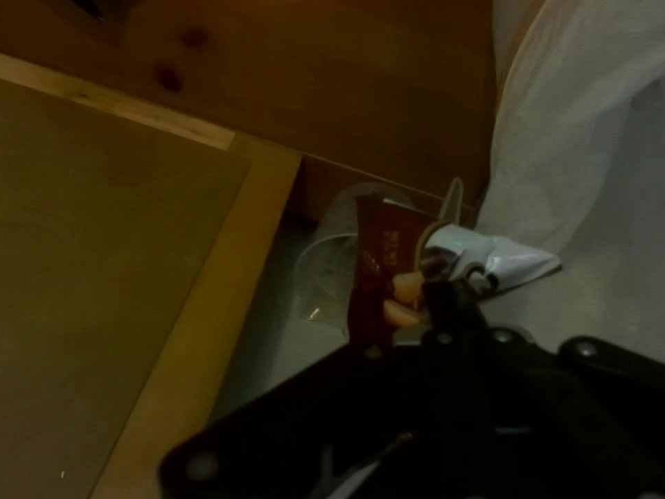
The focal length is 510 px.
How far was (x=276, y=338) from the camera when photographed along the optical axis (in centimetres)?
51.3

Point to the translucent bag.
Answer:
(553, 139)

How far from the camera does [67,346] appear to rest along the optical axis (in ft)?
1.11

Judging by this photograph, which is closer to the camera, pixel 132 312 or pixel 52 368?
pixel 52 368

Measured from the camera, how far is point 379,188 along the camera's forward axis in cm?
54.7

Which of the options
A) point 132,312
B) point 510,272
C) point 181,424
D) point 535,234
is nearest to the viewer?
point 510,272

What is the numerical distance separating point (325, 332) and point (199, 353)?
19.4cm

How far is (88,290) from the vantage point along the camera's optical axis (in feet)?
1.21

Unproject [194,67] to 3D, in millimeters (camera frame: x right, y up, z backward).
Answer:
(-135, 179, -506)

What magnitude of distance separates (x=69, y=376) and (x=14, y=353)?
3.7cm

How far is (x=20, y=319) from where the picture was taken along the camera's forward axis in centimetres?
34.2

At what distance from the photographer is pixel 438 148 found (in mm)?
524

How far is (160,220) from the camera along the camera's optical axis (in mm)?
428

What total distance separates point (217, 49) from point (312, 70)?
0.09 meters

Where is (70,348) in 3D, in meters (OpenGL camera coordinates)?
(-0.170, -0.065, -0.338)

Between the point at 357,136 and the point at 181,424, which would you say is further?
the point at 357,136

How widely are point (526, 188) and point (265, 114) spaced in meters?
0.39

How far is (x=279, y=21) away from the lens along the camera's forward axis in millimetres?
467
